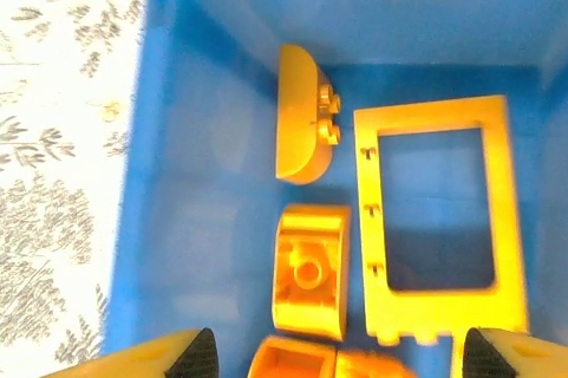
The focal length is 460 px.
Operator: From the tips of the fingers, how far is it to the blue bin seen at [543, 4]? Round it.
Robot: 0.14 m.
